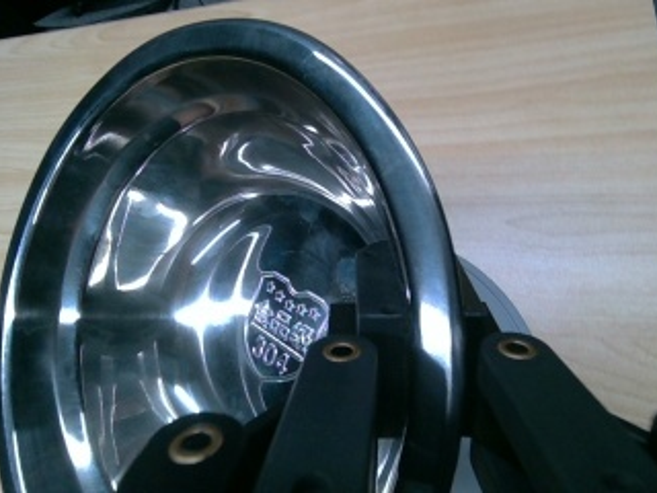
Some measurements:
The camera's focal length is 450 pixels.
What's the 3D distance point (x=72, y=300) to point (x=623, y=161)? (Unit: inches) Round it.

10

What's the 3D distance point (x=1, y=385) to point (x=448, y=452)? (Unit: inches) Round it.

6

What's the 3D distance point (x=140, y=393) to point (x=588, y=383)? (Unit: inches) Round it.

7

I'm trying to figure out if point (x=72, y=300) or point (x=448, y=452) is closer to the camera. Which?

point (x=448, y=452)

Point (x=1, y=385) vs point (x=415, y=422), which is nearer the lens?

point (x=415, y=422)

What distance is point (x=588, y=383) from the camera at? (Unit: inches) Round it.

7

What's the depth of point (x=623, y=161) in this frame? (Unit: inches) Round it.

8

